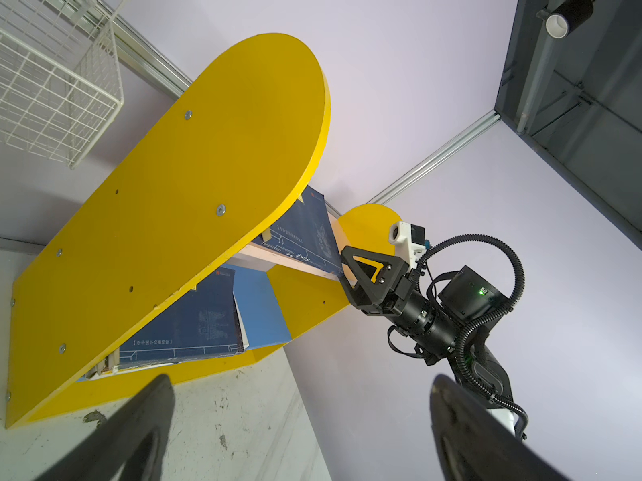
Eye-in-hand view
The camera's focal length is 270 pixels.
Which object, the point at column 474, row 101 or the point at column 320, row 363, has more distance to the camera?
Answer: The point at column 320, row 363
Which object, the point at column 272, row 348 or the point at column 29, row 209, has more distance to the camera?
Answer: The point at column 272, row 348
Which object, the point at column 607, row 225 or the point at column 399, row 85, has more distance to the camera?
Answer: The point at column 607, row 225
